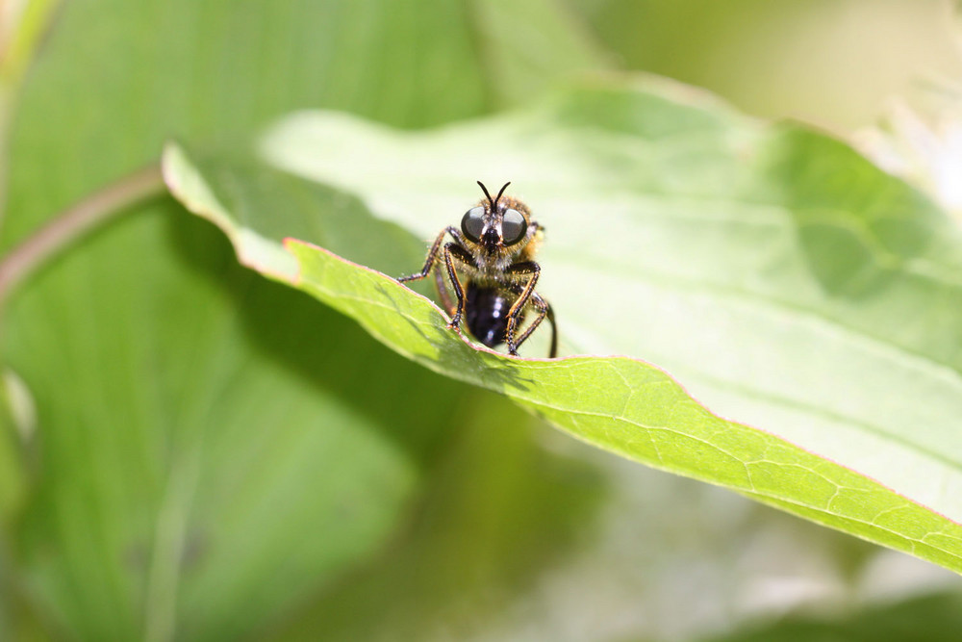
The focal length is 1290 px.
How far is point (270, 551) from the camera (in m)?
0.101
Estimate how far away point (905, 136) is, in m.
0.107
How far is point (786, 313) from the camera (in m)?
0.087
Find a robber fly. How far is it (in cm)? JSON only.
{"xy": [492, 271], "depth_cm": 8.2}
